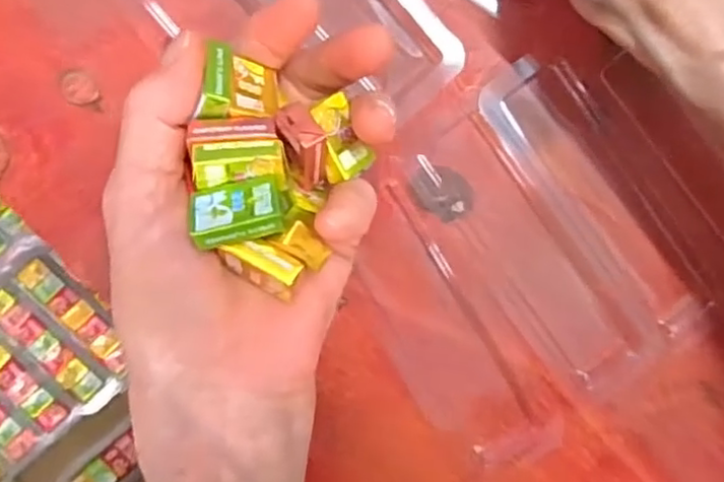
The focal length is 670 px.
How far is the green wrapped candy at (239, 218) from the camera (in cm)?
19.1
